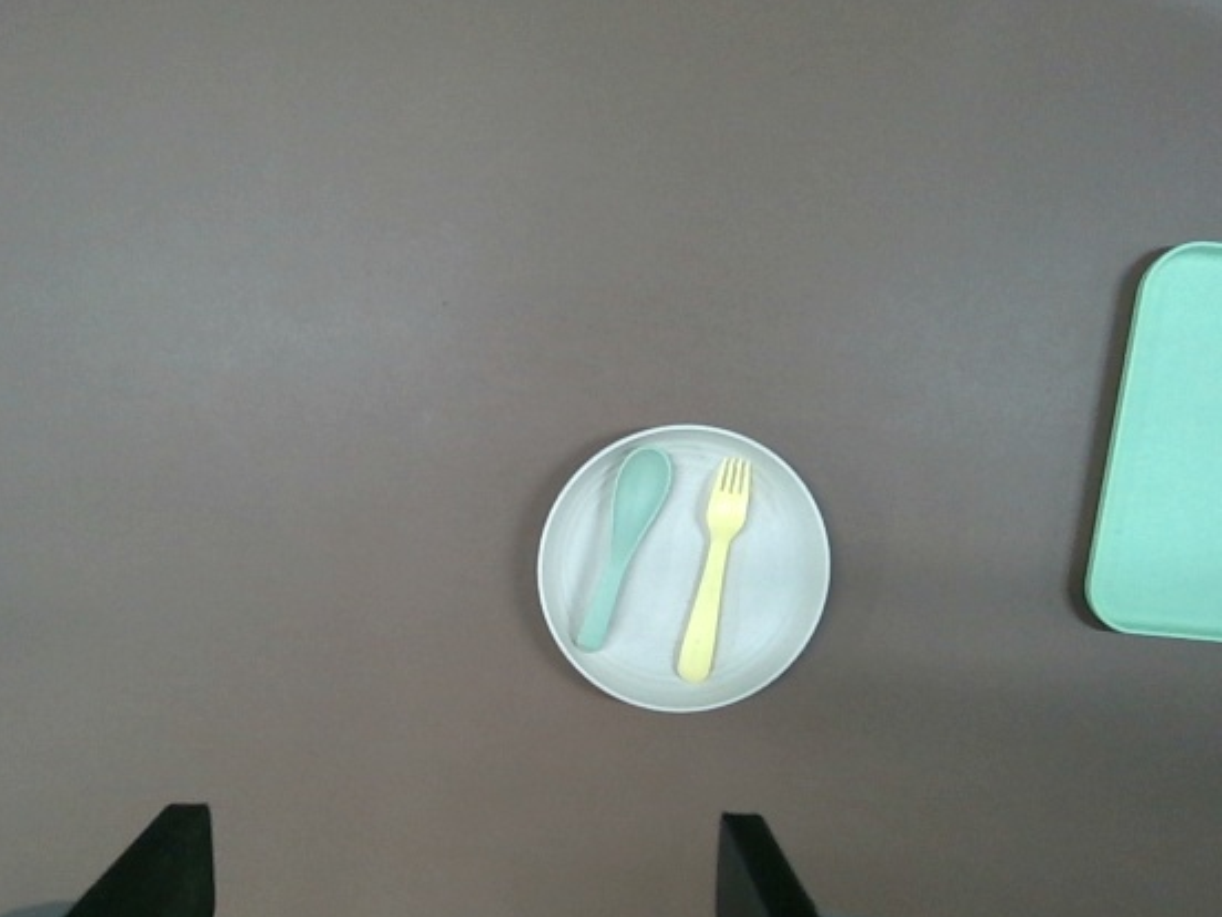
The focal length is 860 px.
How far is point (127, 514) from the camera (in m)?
0.614
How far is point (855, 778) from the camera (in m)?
0.623
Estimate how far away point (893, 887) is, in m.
0.631
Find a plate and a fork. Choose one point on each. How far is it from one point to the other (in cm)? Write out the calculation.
Plate: pixel (775, 577), depth ≈ 60.6 cm
Fork: pixel (727, 506), depth ≈ 58.9 cm
Gap across the image ≈ 6.3 cm
Depth gap = 60.6 − 58.9 = 1.7 cm
Straight-line distance = √(gap across the image² + depth gap²) = √(6.3² + 1.7²) = 6.5 cm
